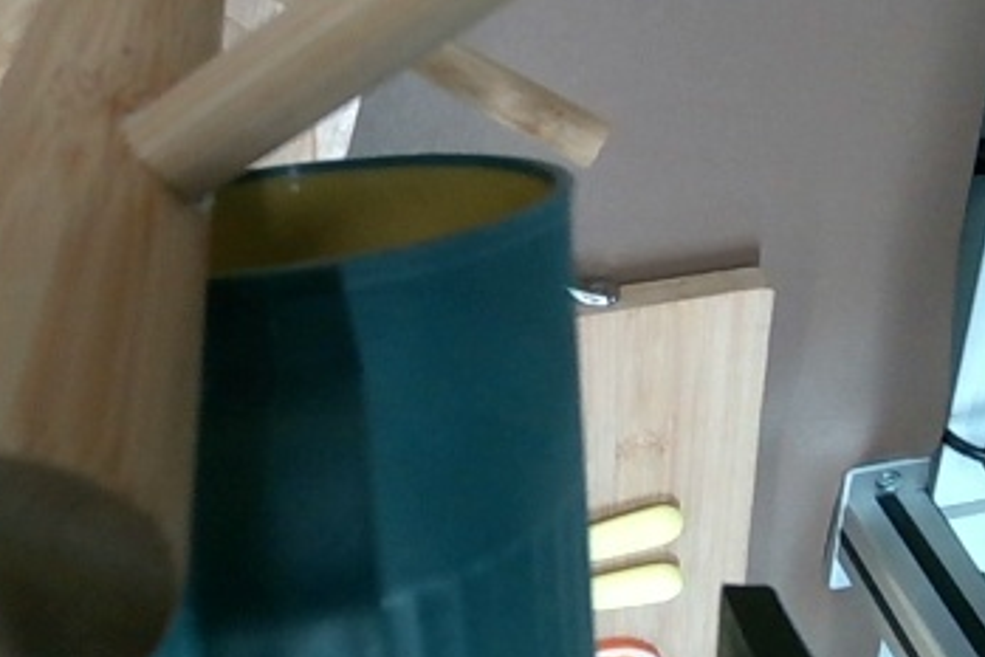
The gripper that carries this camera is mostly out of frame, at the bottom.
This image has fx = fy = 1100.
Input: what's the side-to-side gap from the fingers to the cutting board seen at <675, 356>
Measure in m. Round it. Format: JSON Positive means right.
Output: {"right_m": 0.09}
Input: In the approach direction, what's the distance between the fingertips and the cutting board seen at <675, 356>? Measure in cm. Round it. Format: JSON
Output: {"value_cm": 26}
